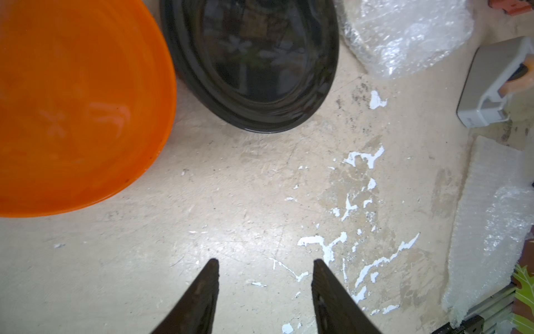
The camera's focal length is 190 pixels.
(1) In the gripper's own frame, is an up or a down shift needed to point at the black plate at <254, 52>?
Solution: up
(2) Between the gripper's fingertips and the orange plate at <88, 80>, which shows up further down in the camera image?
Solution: the gripper's fingertips
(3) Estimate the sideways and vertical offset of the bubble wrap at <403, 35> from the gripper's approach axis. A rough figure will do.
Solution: right: 13 centimetres; up: 11 centimetres
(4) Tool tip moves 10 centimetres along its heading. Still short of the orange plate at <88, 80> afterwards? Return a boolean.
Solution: false
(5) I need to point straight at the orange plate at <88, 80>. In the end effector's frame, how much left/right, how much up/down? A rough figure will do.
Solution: left: 11 centimetres; up: 8 centimetres
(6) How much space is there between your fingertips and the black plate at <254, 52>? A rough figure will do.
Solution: approx. 16 centimetres
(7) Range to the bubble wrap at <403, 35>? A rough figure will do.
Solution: approx. 17 centimetres
